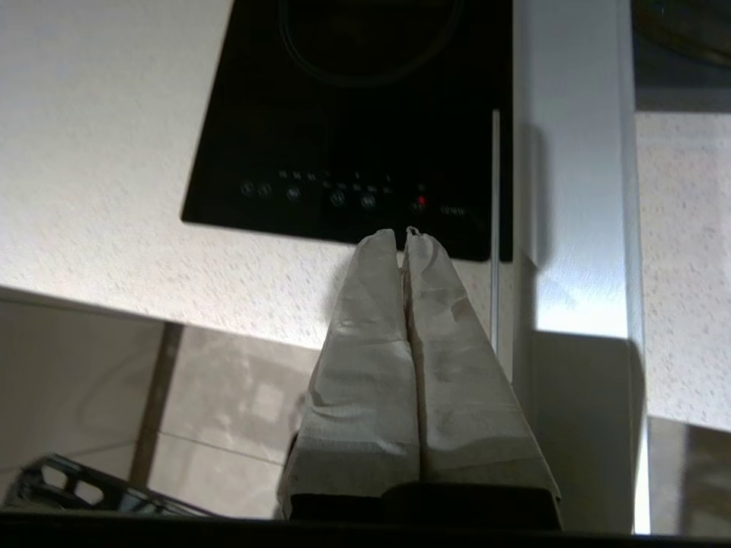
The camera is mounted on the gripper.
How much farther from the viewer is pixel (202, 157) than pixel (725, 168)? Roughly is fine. 107 mm behind.
